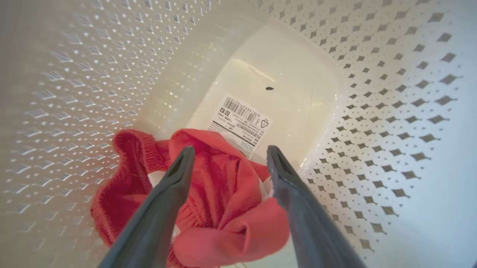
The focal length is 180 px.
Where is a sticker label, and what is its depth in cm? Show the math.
Position in the image: (242, 119)
Edge pixels: (215, 111), (262, 139)
Size in pixels = √((262 - 215)² + (139 - 111)²) = 55 px
Physical size ≈ 6.5 cm
Depth = focal length × physical size / size in pixels = 180 × 6.5 / 55 = 21.3 cm
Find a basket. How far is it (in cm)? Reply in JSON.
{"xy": [391, 93], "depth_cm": 13.6}
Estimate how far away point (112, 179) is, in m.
0.169
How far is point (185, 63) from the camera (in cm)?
19.8
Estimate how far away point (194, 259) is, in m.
0.113
